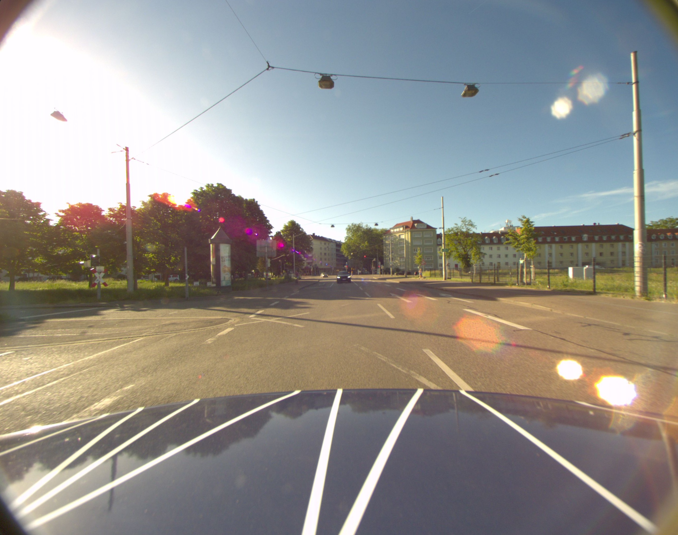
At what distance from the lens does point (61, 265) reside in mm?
23744

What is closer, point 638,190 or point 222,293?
point 638,190

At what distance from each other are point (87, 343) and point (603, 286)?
26.5 metres

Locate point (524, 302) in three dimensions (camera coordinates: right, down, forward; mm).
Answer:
(8280, 1460, 10708)

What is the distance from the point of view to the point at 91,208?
24.5 metres

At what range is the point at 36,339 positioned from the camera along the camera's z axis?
6.75 meters

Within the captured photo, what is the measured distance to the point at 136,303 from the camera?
14.9 metres

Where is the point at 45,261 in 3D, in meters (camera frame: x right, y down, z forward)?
(-34.67, -1.06, 28.04)

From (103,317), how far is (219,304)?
4.74 m

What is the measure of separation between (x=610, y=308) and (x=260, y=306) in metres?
14.4

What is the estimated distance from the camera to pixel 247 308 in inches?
438

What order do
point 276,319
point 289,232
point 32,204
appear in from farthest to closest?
point 289,232 > point 32,204 > point 276,319

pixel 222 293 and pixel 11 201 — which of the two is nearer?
pixel 222 293

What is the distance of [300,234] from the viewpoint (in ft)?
199

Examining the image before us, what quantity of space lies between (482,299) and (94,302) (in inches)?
956

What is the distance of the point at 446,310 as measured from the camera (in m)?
9.38

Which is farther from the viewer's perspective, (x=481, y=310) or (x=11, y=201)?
(x=11, y=201)

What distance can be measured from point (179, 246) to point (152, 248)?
797 cm

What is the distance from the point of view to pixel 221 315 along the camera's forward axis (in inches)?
381

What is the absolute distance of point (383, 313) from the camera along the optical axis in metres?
8.86

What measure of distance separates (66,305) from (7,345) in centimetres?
1244

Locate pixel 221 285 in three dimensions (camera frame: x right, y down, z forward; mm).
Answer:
(-9424, 1227, 18846)

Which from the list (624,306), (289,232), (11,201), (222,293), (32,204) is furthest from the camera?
(289,232)
